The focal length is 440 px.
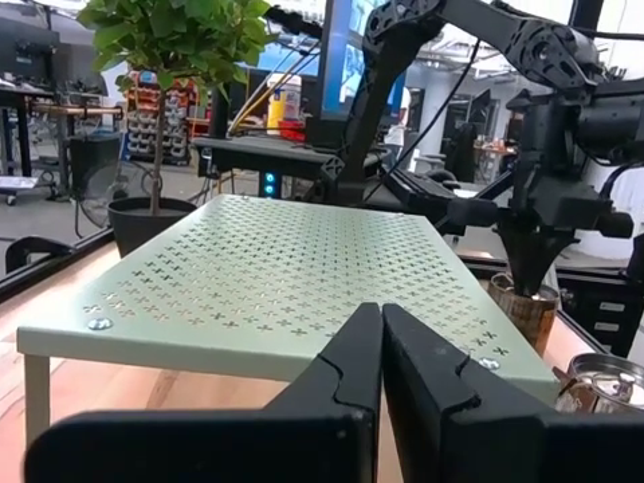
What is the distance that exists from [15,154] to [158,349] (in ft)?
14.44

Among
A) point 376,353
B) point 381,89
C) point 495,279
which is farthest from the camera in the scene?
point 381,89

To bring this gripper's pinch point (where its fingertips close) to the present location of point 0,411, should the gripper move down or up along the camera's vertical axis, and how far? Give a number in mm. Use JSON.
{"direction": "down", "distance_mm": 106}

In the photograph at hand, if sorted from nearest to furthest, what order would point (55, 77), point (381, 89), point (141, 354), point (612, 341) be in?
point (141, 354), point (381, 89), point (612, 341), point (55, 77)

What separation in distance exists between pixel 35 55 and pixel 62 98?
343 mm

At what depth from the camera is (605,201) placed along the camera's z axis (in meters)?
0.40

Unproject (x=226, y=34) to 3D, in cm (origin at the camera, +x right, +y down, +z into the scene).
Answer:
(-11.1, -24.0, 50.9)

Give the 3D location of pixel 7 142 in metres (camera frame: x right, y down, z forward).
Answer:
(-2.560, -0.803, 3.641)

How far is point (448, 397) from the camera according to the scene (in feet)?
0.20

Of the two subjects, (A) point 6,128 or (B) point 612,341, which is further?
(A) point 6,128

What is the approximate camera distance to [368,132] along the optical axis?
2.246 ft

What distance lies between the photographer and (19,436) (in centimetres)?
31.0

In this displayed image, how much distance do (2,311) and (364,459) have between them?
0.54 m

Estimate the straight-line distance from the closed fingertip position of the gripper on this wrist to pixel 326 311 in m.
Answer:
0.12

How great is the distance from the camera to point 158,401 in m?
0.36

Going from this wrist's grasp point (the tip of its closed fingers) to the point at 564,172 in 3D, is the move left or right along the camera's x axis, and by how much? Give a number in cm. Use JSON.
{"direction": "right", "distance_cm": 22.8}

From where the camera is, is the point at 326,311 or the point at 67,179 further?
the point at 67,179

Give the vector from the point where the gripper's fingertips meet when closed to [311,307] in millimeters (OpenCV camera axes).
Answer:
(-21, 15, 120)

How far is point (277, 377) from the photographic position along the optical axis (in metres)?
0.19

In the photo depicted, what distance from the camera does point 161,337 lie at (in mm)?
190

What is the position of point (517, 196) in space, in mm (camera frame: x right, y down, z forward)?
(209, -48, 454)

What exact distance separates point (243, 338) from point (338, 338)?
0.399ft

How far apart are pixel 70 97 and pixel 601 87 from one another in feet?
13.55

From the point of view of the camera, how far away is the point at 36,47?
11.366ft

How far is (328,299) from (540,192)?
0.30 meters

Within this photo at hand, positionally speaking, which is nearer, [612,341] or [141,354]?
[141,354]

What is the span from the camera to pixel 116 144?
3.60 m
